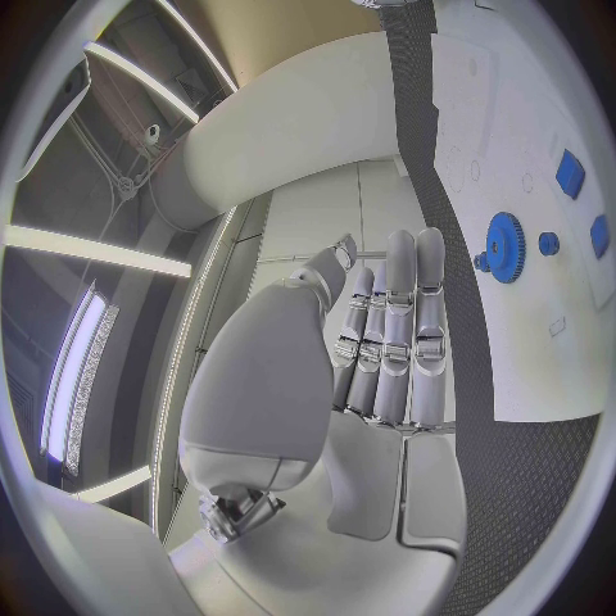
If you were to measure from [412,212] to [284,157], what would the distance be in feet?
3.58

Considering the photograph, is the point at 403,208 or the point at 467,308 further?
the point at 403,208

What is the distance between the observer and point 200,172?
3.905 feet

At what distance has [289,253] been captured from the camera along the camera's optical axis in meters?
1.33

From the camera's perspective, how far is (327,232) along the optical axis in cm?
130.2

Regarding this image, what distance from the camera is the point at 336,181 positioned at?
157.7 cm

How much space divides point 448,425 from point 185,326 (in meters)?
1.92

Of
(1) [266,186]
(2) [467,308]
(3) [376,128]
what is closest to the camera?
(2) [467,308]

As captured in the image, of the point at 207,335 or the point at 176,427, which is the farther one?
the point at 207,335

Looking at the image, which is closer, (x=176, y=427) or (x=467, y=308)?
(x=467, y=308)

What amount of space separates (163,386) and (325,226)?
5.133 ft

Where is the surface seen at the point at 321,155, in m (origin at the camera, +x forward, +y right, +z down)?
(1.223, 0.079, -1.007)

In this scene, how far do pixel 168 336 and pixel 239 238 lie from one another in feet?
4.26

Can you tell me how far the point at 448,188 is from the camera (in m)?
0.23

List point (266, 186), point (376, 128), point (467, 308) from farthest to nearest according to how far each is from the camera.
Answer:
point (266, 186) > point (376, 128) > point (467, 308)

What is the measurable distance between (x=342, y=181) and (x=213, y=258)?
1502 mm

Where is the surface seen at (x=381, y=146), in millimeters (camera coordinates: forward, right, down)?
(1111, 564, -1049)

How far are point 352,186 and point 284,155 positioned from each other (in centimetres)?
66.7

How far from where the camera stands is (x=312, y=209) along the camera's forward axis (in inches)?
58.29

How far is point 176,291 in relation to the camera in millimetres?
1283

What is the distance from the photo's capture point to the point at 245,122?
945mm

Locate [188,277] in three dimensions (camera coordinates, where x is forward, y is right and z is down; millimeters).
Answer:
(1320, -1103, -226)

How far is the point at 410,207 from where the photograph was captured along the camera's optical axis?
118.6cm
